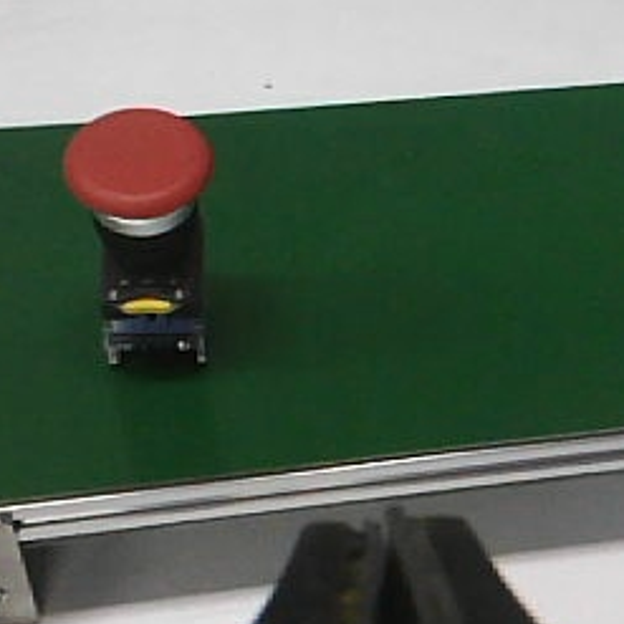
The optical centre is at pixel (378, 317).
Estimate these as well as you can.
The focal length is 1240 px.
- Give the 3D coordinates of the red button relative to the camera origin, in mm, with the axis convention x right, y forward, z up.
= -61, 316, 39
